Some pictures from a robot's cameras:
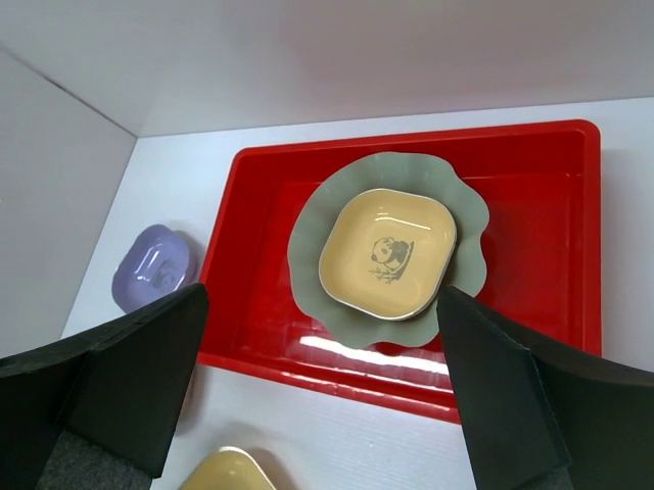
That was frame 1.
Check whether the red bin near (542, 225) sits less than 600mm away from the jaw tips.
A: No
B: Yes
B
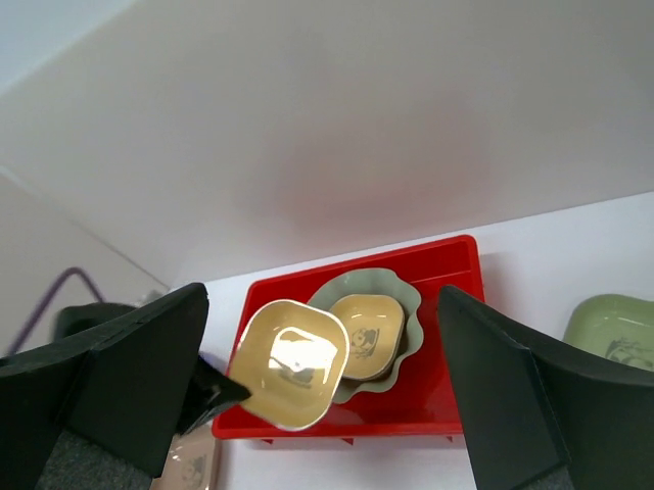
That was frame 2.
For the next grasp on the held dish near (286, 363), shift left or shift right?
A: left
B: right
A
